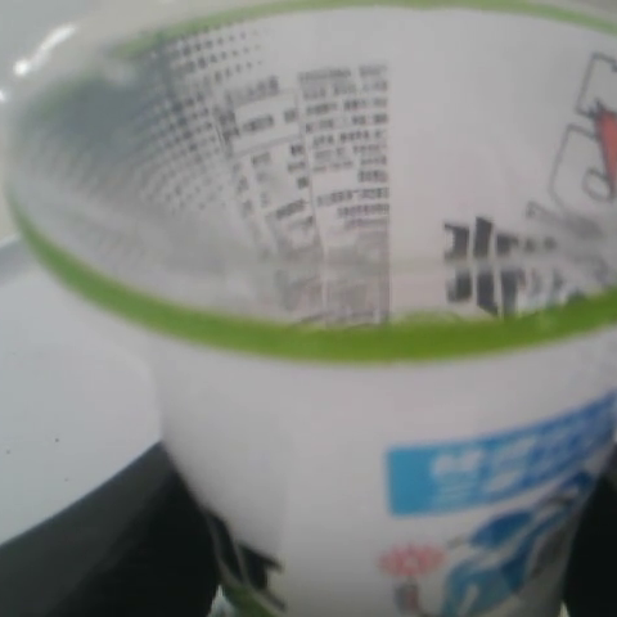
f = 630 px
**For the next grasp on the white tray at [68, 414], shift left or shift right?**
left

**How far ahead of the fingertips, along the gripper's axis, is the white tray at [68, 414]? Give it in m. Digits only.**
0.070

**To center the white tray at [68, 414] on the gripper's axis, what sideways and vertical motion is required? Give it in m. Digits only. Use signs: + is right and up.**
(-0.102, -0.037)

